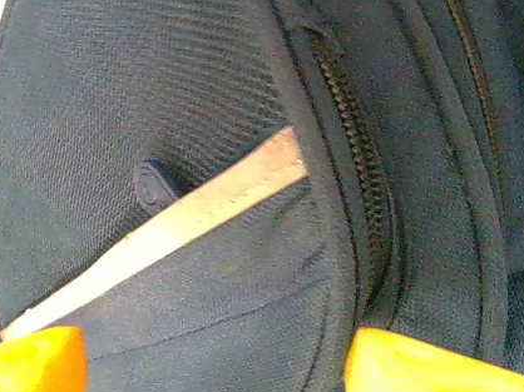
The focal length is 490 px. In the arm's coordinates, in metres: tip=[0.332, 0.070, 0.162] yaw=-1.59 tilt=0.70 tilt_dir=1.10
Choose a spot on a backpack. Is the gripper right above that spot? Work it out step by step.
Backpack: at (410, 21)
Where the gripper would land: (263, 321)
Error right in the picture ~ 0.021 m
Error up in the picture ~ 0.063 m
Picture right, in the arm's axes = (cos(yaw), sin(yaw)) = (cos(-1.59), sin(-1.59)) = (-0.019, -1.000)
Picture up, in the arm's axes = (-sin(yaw), cos(yaw)) = (1.000, -0.019)
Move = error right * picture right + error up * picture up = 0.021 * (-0.019, -1.000) + 0.063 * (1.000, -0.019) = (0.063, -0.022) m
New position = tip + move = (0.332, 0.070) + (0.063, -0.022) = (0.395, 0.048) m
Distance to move = sqrt(0.063**2 + (-0.022)**2) = 0.067 m
Lined up (within 0.02 m)? 0.067 >= 0.02, so no
